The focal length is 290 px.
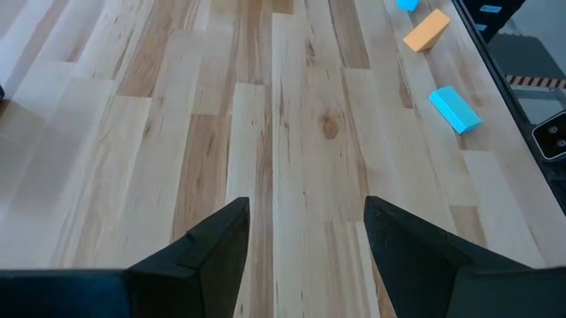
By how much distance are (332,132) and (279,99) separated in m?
0.074

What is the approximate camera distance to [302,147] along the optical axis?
1.005 ft

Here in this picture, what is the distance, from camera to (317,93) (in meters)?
0.348

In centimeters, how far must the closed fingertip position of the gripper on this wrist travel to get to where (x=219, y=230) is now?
4.3

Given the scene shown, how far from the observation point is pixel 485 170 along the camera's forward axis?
32.3 cm

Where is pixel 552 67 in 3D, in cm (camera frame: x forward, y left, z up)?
(149.5, -140.8, 49.6)

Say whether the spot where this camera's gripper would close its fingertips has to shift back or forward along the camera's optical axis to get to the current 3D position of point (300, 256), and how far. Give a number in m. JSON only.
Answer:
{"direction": "forward", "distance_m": 0.140}

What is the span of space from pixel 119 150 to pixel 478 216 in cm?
36.6

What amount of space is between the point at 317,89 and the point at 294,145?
0.089 m

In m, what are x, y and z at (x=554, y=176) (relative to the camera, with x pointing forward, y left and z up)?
(0.325, -0.309, -0.017)

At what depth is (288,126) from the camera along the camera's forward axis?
31.7 centimetres

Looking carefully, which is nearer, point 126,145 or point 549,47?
point 126,145

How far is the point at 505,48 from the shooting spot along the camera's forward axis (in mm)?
1523

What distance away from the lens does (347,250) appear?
25.8 centimetres

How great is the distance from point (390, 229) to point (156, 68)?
0.335 m

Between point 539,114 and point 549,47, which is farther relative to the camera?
point 549,47

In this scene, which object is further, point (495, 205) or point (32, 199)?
point (495, 205)

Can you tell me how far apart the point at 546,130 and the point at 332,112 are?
0.251 meters

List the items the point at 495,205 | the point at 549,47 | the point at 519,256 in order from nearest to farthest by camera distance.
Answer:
the point at 519,256, the point at 495,205, the point at 549,47

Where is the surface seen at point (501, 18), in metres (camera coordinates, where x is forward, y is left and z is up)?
(0.663, -0.508, 0.335)

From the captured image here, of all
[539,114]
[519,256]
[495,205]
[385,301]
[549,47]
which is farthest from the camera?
[549,47]

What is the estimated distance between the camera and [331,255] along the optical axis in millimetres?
254

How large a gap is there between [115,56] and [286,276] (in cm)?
31.4

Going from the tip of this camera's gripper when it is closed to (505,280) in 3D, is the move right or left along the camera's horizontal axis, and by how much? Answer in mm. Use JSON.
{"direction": "right", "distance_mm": 27}

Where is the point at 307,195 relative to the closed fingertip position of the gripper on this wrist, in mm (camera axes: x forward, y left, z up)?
(170, -12, -14)

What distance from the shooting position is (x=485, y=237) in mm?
281

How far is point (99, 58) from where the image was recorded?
330mm
